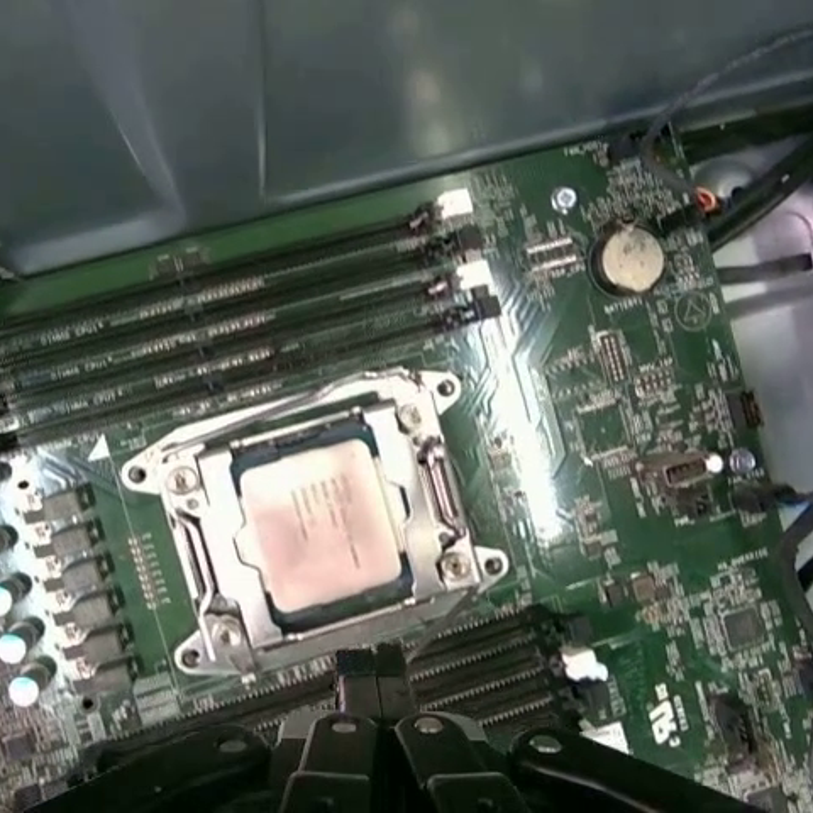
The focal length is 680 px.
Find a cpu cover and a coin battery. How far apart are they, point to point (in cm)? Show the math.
Cpu cover: at (437, 492), depth ≈ 19.7 cm
Coin battery: at (627, 259), depth ≈ 20.3 cm
Difference in the image plane ≈ 9.1 cm
Depth difference = 20.3 - 19.7 = 0.6 cm
Distance = √(difference in the image plane² + depth difference²) = √(9.1² + 0.6²) = 9.1 cm
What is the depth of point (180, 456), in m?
0.193
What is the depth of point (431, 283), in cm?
19.8
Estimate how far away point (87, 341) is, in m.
0.191
